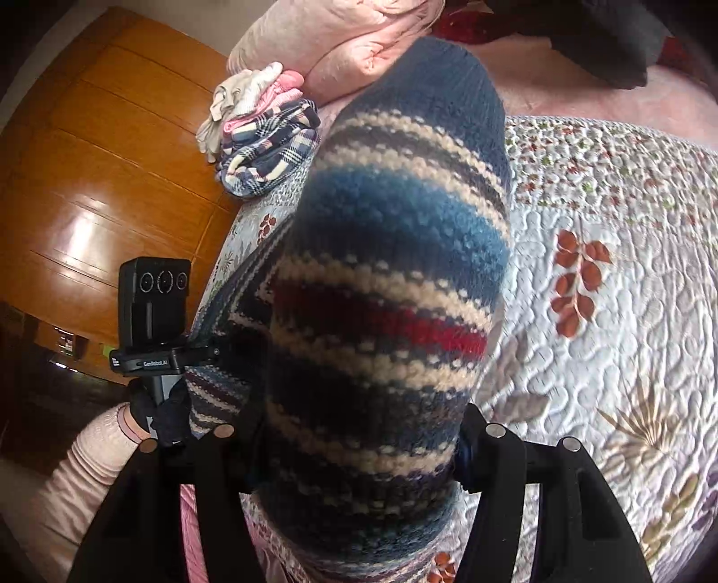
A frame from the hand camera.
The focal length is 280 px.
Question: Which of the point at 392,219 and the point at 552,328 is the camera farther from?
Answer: the point at 552,328

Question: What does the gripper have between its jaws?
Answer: It has a thick striped knitted garment between its jaws.

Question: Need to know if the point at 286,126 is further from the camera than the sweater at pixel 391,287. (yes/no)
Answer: yes

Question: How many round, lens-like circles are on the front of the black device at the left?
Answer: There are three round circles on the front of the device.

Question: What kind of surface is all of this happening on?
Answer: It is happening on a bed covered with a pale quilt that has a leaf pattern.

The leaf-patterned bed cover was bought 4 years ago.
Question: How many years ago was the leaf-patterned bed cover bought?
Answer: 4 years ago

